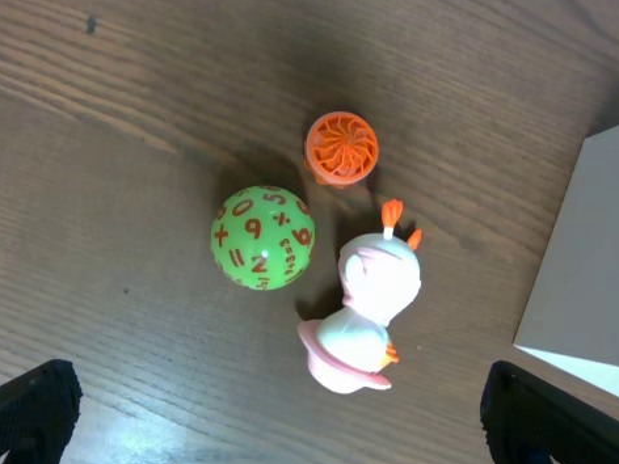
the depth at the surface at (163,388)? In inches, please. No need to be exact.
Approx. 11 inches.
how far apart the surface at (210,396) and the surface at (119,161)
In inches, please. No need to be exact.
Approx. 7 inches.
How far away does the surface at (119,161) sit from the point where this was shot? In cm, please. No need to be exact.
Approx. 29 centimetres.
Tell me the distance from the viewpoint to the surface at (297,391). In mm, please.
Approx. 298 millimetres.
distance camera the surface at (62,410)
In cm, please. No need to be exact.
Approx. 9 centimetres.
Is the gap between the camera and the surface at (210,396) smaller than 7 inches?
No.
